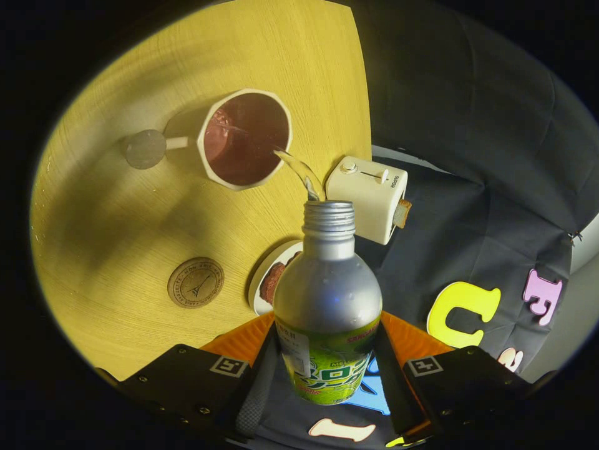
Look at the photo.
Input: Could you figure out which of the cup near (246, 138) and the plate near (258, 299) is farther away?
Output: The plate.
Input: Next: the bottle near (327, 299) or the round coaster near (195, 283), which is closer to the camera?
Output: The bottle.
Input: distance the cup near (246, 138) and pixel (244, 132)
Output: 7 millimeters.
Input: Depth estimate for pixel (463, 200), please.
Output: 651 millimeters.
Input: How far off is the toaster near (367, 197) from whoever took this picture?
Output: 381 millimeters.
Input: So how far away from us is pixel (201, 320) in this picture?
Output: 271 millimeters.
